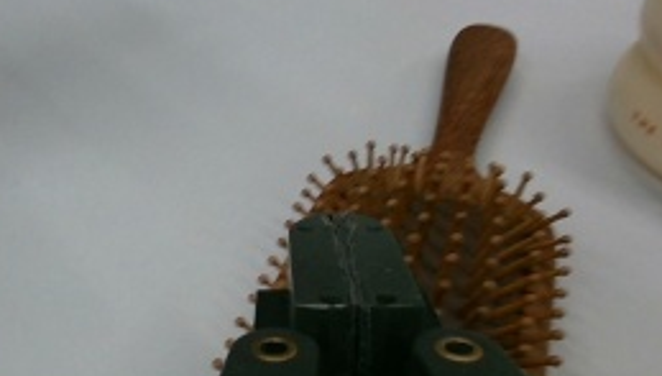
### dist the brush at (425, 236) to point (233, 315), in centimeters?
About 6.8cm apart.

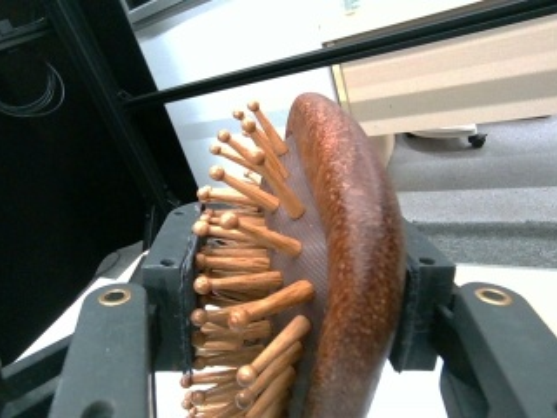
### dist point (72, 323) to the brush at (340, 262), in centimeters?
About 50.1cm apart.

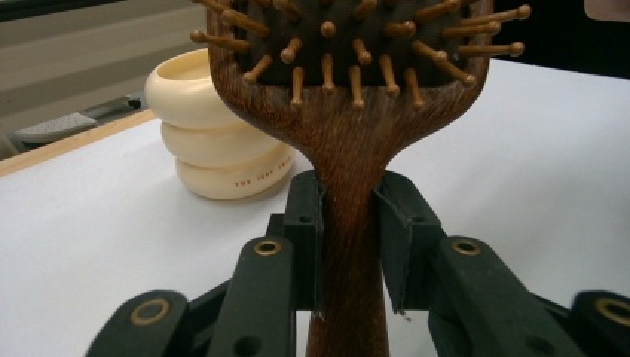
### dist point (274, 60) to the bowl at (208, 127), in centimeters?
About 15.0cm apart.

